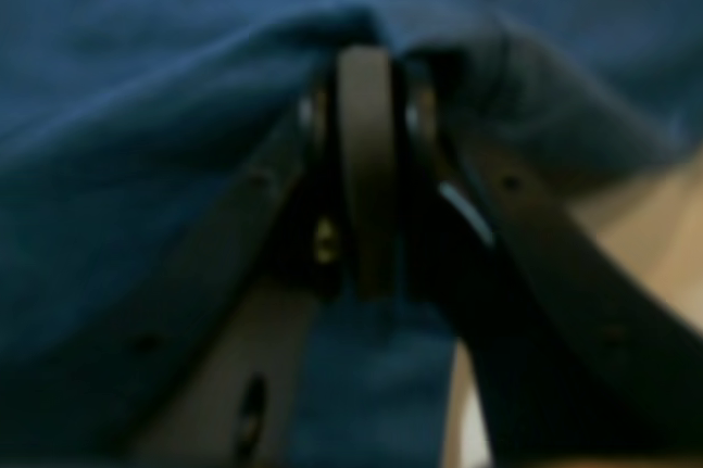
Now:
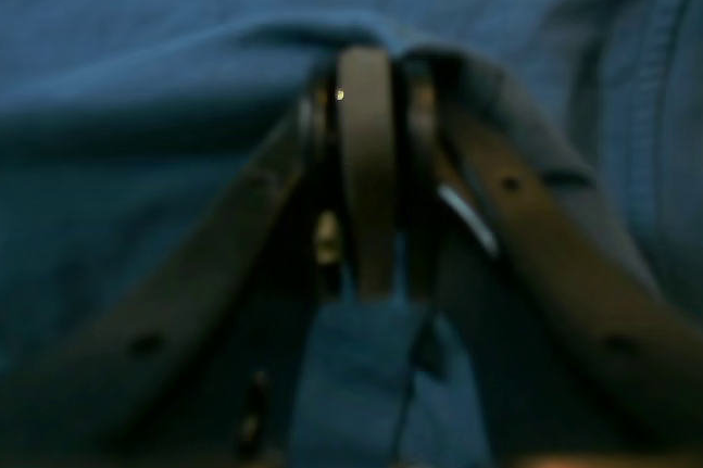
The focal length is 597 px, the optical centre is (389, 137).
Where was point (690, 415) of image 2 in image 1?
on the gripper
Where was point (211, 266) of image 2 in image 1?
on the gripper
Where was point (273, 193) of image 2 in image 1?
on the gripper
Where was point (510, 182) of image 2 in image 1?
on the gripper
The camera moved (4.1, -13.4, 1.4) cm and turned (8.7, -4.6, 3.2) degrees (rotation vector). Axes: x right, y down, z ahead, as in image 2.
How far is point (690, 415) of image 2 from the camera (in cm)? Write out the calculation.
Same point in image 1: it moves with the camera, so can't triangulate
Depth by eye ≈ 4.7 cm
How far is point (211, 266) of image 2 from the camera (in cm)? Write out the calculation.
Same point in image 1: it moves with the camera, so can't triangulate
Depth by eye ≈ 6.8 cm
